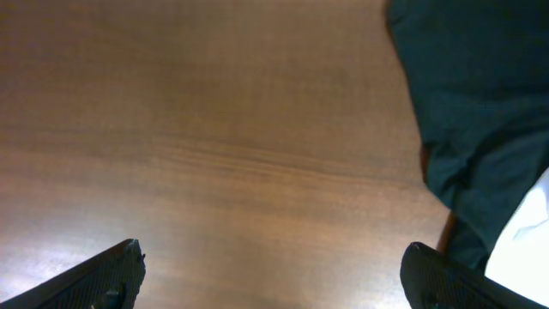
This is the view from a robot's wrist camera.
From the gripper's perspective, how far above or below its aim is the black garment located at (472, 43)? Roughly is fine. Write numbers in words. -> five centimetres up
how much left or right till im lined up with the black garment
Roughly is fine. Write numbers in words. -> twenty-eight centimetres to the right
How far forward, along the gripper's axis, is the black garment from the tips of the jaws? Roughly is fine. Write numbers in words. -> thirty-four centimetres
